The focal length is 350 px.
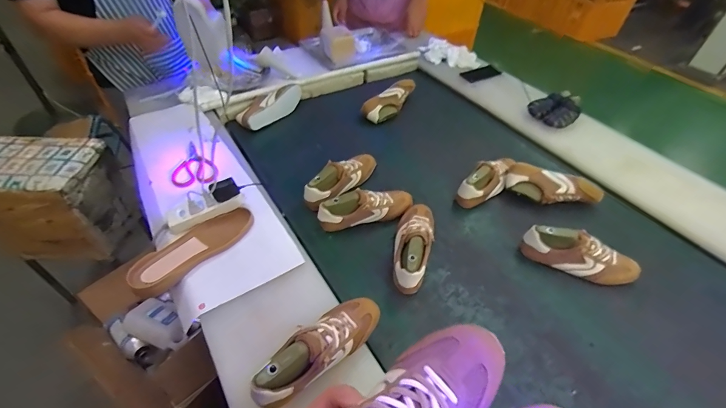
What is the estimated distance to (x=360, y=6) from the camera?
5.914 ft

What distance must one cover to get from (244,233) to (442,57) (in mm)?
1166

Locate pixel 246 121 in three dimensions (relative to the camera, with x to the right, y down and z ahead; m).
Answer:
(-0.381, -0.270, 1.144)

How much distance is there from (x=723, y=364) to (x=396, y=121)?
1.026 metres

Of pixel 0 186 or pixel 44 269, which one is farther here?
pixel 44 269

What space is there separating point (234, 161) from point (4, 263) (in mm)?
984

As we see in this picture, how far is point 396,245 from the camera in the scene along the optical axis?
823 millimetres

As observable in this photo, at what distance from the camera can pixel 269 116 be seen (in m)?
1.185

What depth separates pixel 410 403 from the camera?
299 mm

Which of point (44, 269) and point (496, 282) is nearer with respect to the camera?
point (496, 282)

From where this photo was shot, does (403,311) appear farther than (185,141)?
No

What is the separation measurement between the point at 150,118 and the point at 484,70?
4.160ft

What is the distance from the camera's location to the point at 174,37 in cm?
113.9

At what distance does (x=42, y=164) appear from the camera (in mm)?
1118

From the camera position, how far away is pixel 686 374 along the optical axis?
644 millimetres

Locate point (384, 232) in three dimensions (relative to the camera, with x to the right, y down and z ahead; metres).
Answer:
(0.055, 0.074, 0.889)

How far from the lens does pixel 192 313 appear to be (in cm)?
67.2

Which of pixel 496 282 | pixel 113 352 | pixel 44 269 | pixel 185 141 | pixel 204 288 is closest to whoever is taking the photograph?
pixel 204 288

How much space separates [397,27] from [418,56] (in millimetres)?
311

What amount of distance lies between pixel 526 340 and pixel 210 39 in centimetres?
125.0

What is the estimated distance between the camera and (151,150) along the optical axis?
3.292 feet

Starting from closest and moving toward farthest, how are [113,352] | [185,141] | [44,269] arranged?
[185,141] → [113,352] → [44,269]

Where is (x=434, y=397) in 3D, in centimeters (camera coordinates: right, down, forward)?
(6.2, 16.8, 30.1)
